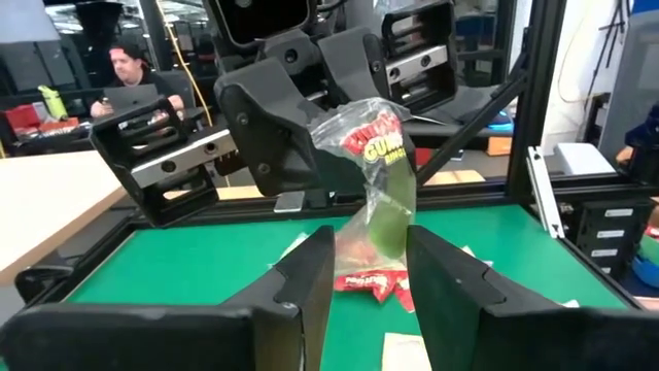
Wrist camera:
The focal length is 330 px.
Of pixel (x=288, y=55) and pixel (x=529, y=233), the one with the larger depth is pixel (x=529, y=233).
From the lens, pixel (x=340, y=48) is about 14.7cm away.
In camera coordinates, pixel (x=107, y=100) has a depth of 208.0cm.
